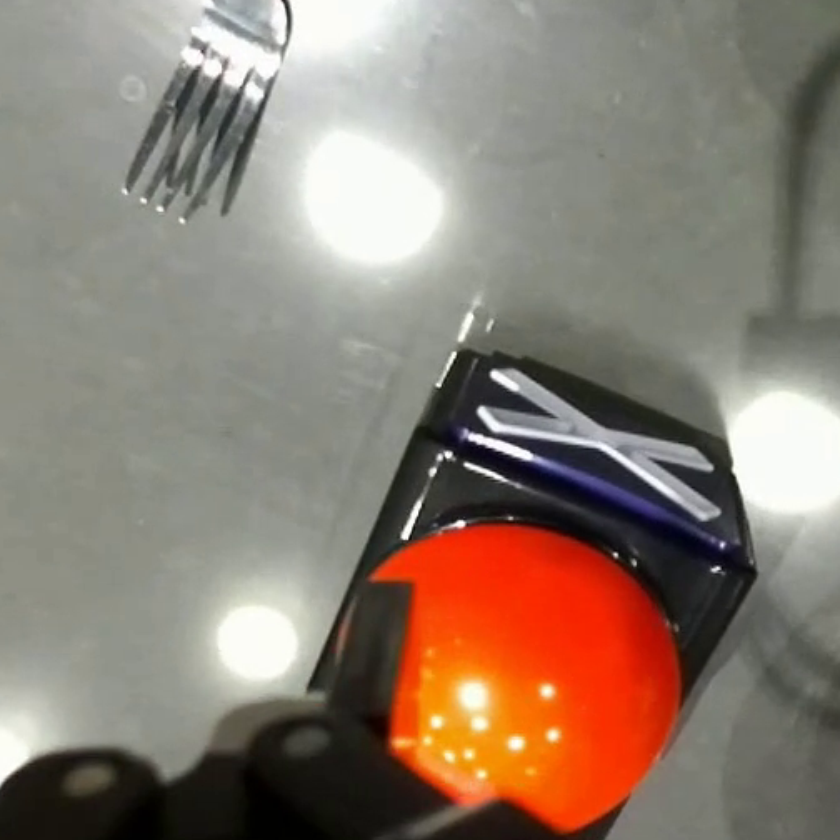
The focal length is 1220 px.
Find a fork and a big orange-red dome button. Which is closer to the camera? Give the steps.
Fork: pixel (219, 87), depth ≈ 34.9 cm
Big orange-red dome button: pixel (544, 672), depth ≈ 29.2 cm
Compare the depths: 29.2 < 34.9
Closer: big orange-red dome button
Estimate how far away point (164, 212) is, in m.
0.364
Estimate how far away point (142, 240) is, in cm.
36.8
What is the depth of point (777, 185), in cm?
34.6
